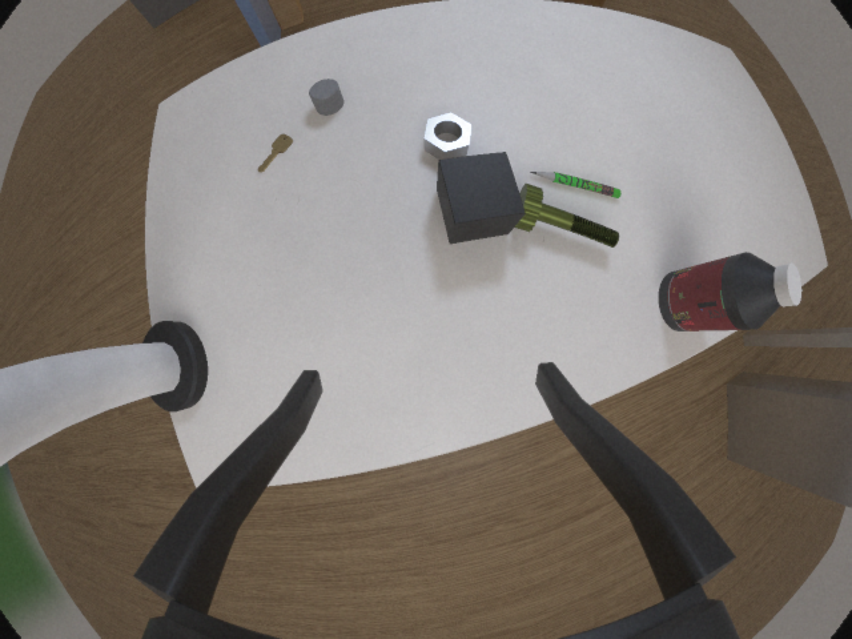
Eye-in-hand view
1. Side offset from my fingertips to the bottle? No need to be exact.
23 centimeters right.
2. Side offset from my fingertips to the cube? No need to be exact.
4 centimeters right.
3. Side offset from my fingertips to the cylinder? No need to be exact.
9 centimeters left.
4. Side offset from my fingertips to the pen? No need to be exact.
14 centimeters right.
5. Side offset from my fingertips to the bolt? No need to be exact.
11 centimeters right.
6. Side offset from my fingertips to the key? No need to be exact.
15 centimeters left.
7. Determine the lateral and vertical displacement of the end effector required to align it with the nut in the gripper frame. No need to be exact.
2 centimeters right; 14 centimeters up.
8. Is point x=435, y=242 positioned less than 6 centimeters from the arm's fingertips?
No.
